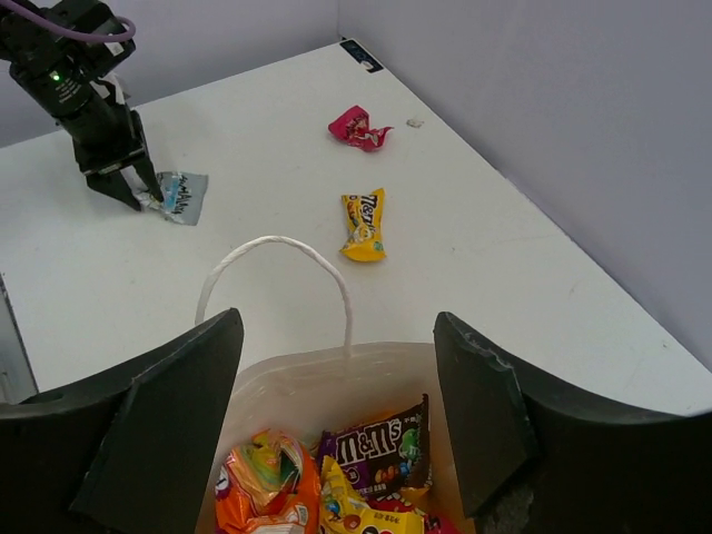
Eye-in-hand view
Operator: Where along the depth axis is point 288,404, counting from the camera?
Robot: ~282 mm
Operator: please estimate depth for point 597,20
Robot: ~498 mm
Operator: Give me the direct distance from point 462,395 to point 288,404.
Robot: ~190 mm
Operator: Is point 570,62 nearer than 1000 mm to the camera or not? Return a boolean.
Robot: true
Operator: Estimate how far from the lens point 88,458 is.
Robot: ~65 mm
Operator: Give me the depth of point 20,185.
Robot: ~624 mm
Operator: Which is nearer in depth, point 462,395 or point 323,46?
Robot: point 462,395
Operator: How far apart, point to point, are point 20,185 and point 323,46?
Robot: ~618 mm
